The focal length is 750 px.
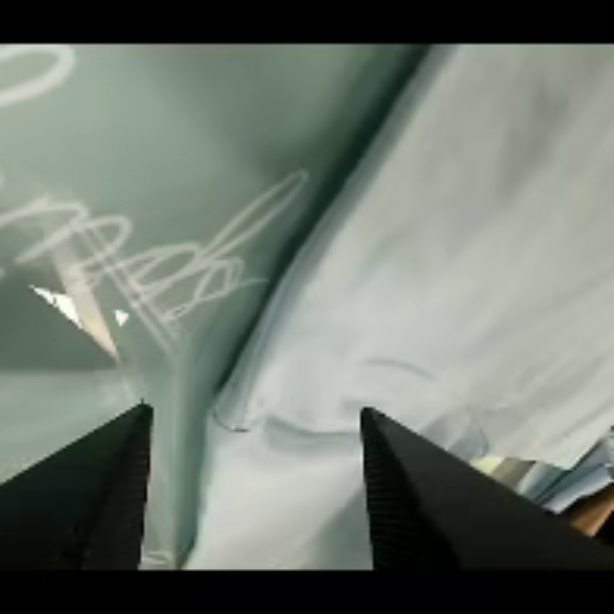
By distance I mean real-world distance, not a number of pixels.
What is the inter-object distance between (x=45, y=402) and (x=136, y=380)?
0.025m

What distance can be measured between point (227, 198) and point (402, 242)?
0.253 feet

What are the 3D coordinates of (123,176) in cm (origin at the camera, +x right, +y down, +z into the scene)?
(-3.4, -2.4, 14.0)

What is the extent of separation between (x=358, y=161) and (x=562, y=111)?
84 mm

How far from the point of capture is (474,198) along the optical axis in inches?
9.25

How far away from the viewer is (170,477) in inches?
9.26

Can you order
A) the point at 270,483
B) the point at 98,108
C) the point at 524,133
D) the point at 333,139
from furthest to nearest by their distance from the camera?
the point at 270,483 → the point at 524,133 → the point at 333,139 → the point at 98,108

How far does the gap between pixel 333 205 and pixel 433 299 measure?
0.089m

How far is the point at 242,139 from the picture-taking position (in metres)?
0.153

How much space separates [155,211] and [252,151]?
0.079 ft

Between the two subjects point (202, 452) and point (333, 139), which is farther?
point (202, 452)

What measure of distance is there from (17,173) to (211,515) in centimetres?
18.0

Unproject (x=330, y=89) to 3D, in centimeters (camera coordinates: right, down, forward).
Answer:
(0.5, -4.6, 16.0)

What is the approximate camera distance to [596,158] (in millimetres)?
273

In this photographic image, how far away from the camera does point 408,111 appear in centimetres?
18.3

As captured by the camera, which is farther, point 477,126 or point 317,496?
point 317,496

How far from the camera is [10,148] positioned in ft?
0.399

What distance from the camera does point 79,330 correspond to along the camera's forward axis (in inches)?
6.36

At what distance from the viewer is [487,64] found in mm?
191

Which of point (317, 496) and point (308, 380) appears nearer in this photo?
point (308, 380)

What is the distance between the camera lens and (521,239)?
281mm

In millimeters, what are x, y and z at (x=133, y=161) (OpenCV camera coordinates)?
(-32, -27, 139)

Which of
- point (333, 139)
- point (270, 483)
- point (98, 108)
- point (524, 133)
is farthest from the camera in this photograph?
point (270, 483)
